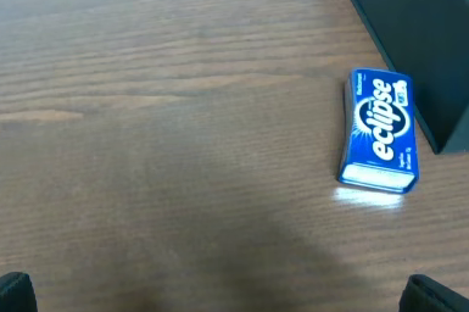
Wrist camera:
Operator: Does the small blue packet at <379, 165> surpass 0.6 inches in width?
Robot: yes
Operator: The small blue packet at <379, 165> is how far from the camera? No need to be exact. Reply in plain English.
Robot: Maybe 8 inches.
